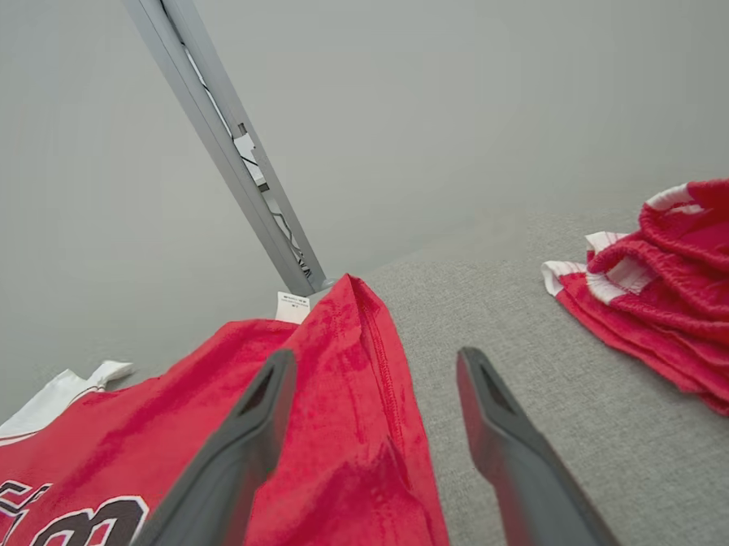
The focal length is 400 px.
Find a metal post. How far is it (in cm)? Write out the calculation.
Position in the image: (233, 153)
Opposite edges: (209, 152), (254, 128)
Apparent span = √((254 - 209)² + (152 - 128)²) = 51 px
Actual span ≈ 7.1 cm
Depth = focal length × actual span / apparent span = 400 × 7.1 / 51 = 55.7 cm
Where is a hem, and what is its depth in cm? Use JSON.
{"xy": [371, 391], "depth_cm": 21.5}
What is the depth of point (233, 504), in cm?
6.6
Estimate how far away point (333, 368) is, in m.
0.239
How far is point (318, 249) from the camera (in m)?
0.633
